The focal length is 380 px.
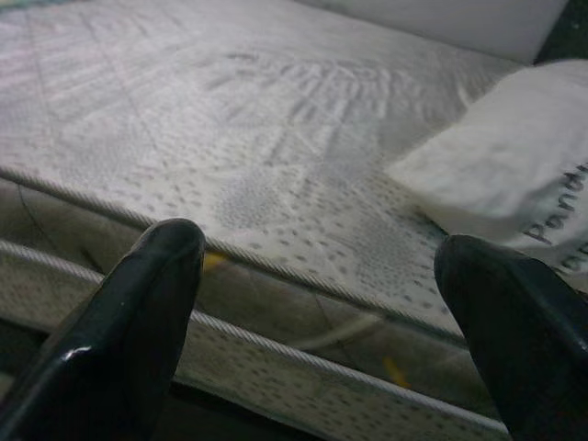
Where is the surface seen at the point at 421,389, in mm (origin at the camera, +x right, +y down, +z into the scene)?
(108, 147, 330)

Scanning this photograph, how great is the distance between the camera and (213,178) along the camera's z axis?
41.3 cm

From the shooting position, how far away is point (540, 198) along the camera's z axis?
0.35 metres

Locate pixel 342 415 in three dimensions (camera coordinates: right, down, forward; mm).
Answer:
(43, 194, 376)

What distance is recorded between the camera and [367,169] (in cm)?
49.5

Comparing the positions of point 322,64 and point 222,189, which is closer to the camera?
point 222,189

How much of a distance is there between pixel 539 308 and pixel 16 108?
57.3 centimetres

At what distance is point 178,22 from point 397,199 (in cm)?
75.9

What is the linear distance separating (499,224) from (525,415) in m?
0.34

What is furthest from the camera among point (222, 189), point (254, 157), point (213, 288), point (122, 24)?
point (122, 24)

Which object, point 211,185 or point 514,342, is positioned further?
point 211,185

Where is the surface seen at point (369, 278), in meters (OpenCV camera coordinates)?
(0.064, 0.052, 0.342)

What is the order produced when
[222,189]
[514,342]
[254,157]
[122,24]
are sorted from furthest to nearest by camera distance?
1. [122,24]
2. [254,157]
3. [222,189]
4. [514,342]

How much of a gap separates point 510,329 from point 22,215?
1.354 ft

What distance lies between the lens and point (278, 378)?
36.5 cm

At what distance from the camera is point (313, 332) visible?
0.33 meters

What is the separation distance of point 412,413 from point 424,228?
188mm

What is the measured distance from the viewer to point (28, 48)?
0.61 metres

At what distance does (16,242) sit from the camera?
1.178 feet

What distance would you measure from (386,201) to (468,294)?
1.193 feet

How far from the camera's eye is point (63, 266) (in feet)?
1.19

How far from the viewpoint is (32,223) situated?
352 millimetres

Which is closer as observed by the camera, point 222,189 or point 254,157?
point 222,189
